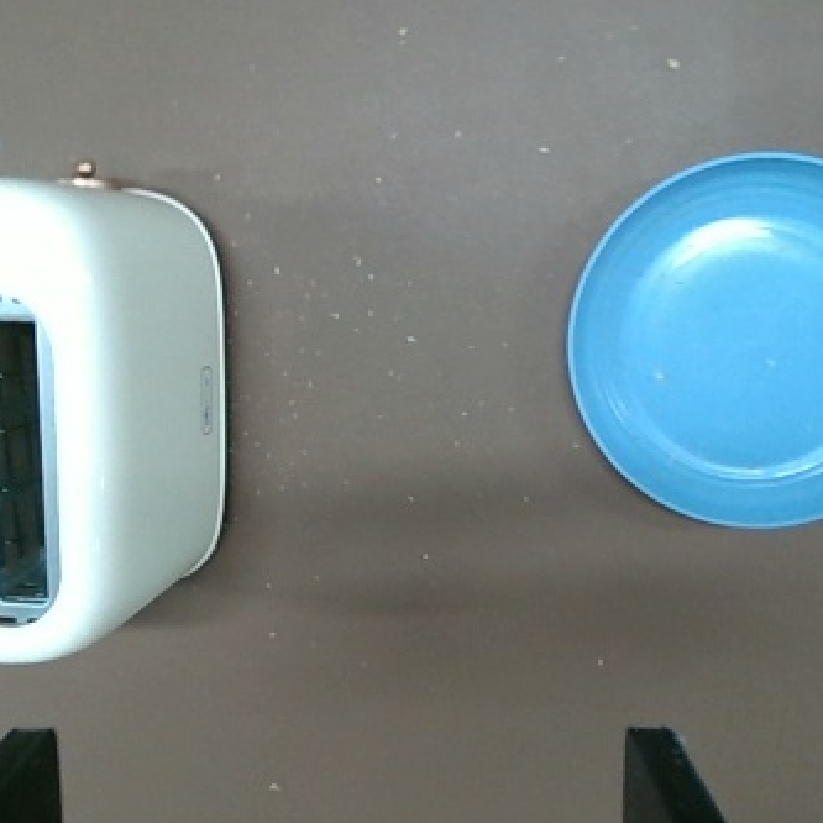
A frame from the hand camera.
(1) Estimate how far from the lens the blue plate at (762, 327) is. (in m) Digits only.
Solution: 0.52
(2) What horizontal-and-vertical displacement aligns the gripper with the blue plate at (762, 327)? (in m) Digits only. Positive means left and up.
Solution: (-0.20, 0.06)
